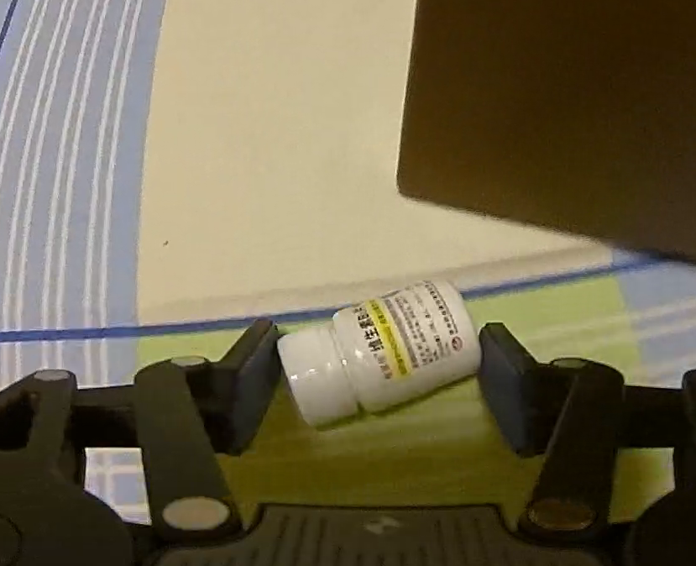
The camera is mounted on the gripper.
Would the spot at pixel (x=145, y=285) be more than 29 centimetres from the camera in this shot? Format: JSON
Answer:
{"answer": false}
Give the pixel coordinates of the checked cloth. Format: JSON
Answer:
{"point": [56, 118]}
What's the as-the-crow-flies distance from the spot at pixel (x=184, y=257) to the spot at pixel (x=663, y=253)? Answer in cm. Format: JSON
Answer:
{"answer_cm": 14.9}
